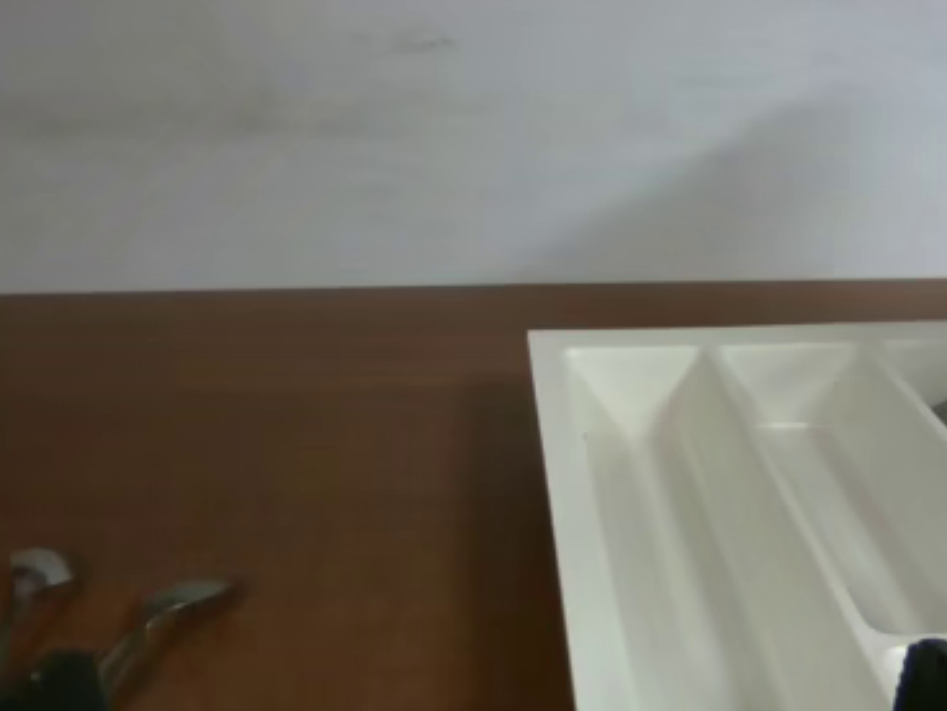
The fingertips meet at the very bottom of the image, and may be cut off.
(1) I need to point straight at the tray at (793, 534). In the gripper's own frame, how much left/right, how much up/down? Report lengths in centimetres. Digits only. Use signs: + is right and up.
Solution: (10.7, -11.1)
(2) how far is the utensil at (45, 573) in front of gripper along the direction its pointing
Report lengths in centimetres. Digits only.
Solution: 21.1
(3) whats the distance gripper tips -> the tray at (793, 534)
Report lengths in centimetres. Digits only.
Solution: 24.0
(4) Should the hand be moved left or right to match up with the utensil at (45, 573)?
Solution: left
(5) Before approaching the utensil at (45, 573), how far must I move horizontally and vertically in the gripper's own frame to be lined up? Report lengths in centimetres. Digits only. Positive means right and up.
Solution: (-19.5, -15.0)
